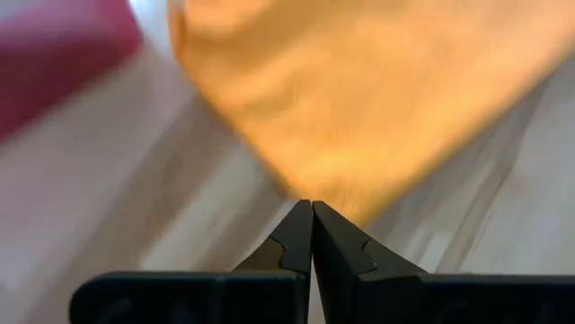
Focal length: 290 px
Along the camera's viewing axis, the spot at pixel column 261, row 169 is 17.3 centimeters out.
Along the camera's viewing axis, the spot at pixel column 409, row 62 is 18.7 centimeters out.
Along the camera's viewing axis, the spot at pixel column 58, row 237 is 16.0 centimeters out.
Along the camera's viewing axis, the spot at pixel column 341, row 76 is 18.5 centimeters out.
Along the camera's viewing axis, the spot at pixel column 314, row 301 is 15.3 centimeters out.
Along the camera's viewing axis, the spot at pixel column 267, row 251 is 6.7 centimeters out.
